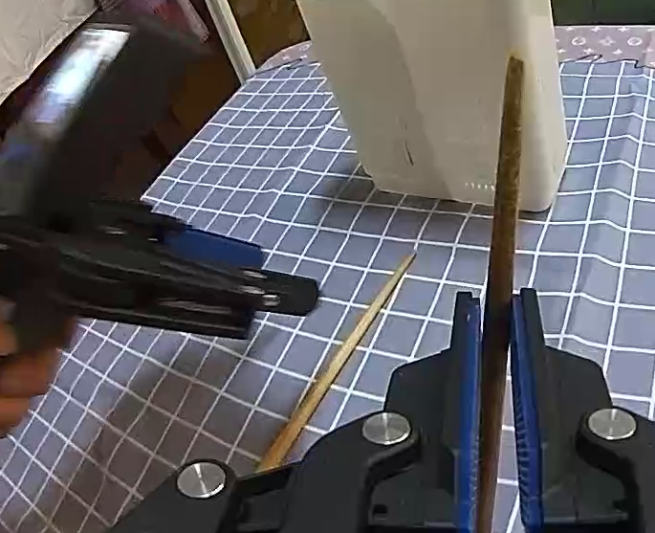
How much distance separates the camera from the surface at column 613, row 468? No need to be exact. 3 inches
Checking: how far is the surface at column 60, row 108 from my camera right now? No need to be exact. 7 inches
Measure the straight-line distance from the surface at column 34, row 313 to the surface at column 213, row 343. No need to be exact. 7 inches
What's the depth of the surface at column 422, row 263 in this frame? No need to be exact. 14 inches
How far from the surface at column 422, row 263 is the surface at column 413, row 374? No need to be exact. 10 inches
